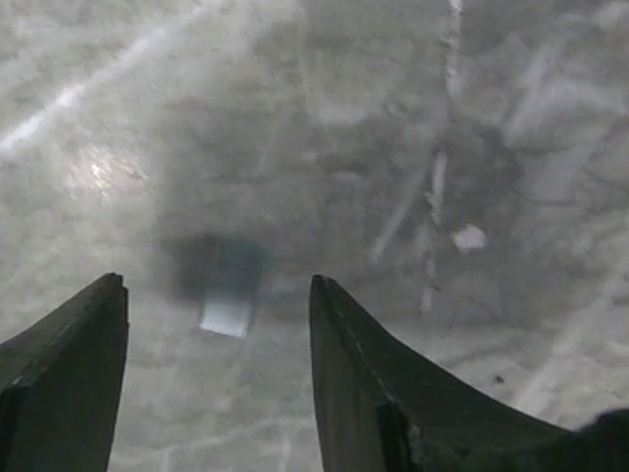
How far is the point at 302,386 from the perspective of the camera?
18.4 centimetres

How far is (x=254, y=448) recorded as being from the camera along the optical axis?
19.2 centimetres

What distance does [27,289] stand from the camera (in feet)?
0.562

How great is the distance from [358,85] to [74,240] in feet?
0.255

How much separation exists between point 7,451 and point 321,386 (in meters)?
0.062

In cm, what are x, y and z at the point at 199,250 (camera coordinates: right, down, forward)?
(-2.8, 0.4, 16.8)

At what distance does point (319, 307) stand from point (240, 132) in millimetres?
51

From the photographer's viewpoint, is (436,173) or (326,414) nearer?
(326,414)

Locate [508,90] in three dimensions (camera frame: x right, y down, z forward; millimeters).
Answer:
(42, -32, 154)

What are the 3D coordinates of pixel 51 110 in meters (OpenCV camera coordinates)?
(-0.060, -0.029, 0.153)

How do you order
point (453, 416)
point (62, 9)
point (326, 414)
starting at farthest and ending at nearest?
point (62, 9) → point (326, 414) → point (453, 416)

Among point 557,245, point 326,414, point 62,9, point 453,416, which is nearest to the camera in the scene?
point 453,416

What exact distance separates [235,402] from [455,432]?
123mm

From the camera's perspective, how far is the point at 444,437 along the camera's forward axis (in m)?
0.067

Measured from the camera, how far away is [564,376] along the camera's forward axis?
18.3cm

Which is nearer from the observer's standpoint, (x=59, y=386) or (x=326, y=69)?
(x=59, y=386)

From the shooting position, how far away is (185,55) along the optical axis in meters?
0.149

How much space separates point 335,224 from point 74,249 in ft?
0.212

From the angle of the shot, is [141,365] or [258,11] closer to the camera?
[258,11]

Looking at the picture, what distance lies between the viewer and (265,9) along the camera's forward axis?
0.479 feet

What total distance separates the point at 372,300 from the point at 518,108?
0.185 ft

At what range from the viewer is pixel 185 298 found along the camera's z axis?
17.3 cm

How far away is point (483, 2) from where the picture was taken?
147 millimetres
